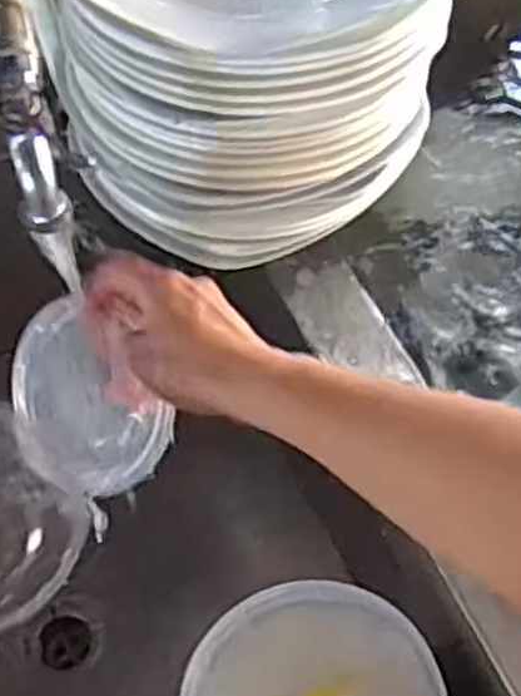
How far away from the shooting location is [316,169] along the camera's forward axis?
25.66 inches

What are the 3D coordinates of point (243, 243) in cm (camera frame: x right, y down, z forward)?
(-1.2, -7.3, 69.4)

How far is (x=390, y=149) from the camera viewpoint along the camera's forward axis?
68.4cm

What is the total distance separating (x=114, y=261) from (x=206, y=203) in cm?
13.0

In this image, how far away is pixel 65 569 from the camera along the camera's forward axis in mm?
482

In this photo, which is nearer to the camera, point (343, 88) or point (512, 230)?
point (343, 88)

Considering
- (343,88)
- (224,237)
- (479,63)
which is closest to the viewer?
(343,88)

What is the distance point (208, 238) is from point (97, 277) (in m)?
0.144

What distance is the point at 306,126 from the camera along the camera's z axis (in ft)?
2.048

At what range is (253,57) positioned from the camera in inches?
23.50

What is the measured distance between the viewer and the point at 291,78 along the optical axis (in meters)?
0.601

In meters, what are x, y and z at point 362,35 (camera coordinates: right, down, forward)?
(0.061, -0.185, 0.586)

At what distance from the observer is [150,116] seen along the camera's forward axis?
62.2 cm

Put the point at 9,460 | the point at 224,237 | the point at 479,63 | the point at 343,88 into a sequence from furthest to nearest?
the point at 479,63, the point at 224,237, the point at 343,88, the point at 9,460

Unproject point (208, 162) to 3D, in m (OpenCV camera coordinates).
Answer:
(-0.033, -0.120, 0.640)

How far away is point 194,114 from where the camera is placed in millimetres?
614

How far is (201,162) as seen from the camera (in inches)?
25.18

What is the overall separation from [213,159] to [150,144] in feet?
0.134

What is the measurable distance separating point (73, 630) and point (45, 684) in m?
0.050

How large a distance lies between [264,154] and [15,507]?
275mm

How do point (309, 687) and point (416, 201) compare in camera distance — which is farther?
point (416, 201)

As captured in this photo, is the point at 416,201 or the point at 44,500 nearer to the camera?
the point at 44,500

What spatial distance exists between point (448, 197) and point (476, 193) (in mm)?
22
